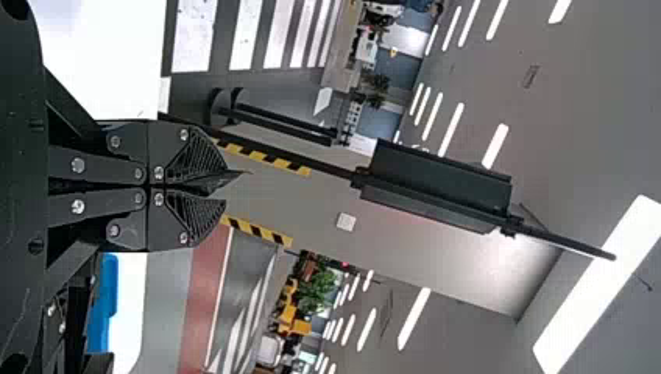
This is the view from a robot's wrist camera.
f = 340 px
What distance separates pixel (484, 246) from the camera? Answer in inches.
~93.9 inches.
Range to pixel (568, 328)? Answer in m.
~2.061 meters.
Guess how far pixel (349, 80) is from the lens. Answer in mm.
~6125 millimeters.
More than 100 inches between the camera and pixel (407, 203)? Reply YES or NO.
NO.
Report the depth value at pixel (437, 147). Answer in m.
~6.469 meters.
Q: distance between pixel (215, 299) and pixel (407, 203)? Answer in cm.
~270.2 centimeters.
